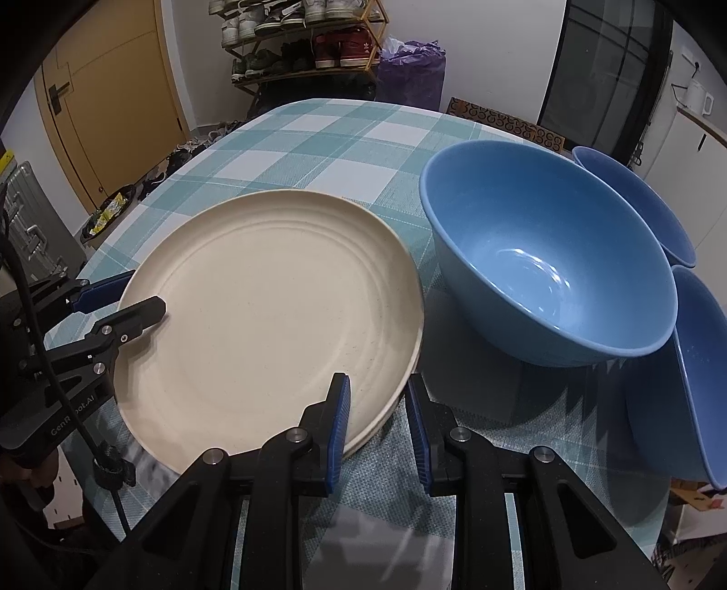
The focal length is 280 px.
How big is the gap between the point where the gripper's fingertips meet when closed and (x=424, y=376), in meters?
0.04

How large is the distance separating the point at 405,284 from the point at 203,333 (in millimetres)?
128

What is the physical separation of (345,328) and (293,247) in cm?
7.3

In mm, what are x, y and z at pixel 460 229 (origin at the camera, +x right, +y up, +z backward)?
(56, 57, -176)

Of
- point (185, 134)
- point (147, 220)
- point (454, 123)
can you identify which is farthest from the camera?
point (185, 134)

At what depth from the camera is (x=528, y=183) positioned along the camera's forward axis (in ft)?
0.56

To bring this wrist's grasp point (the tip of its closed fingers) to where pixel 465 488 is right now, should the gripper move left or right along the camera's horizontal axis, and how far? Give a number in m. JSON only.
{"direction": "right", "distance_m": 0.020}

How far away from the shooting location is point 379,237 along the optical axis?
0.564ft

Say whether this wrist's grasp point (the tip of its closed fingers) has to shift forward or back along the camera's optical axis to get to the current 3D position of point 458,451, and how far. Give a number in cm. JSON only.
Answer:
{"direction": "back", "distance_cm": 5.9}

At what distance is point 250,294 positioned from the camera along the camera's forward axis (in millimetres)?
167

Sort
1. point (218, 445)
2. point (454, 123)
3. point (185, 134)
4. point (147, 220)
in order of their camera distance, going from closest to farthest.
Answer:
point (218, 445)
point (147, 220)
point (454, 123)
point (185, 134)

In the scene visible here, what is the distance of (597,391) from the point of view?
0.499 ft

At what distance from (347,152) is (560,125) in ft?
5.71

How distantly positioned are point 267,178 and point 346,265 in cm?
18.6

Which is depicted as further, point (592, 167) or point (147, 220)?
point (147, 220)

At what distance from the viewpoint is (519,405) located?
0.15 m

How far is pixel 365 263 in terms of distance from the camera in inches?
6.85

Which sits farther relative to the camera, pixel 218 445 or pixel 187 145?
pixel 187 145

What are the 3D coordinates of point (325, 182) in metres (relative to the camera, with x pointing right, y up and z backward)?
(-0.053, 0.137, -0.264)

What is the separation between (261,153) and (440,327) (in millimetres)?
326

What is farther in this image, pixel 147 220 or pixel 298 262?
pixel 147 220

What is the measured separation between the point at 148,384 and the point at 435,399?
17.7 centimetres

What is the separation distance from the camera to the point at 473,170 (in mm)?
161

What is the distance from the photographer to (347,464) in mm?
134

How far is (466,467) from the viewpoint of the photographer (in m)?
0.06

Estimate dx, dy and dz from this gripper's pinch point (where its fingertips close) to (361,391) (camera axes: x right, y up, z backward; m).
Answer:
(-0.008, -0.002, -0.005)

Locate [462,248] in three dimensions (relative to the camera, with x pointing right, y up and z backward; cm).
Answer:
(5.9, 4.5, -18.2)
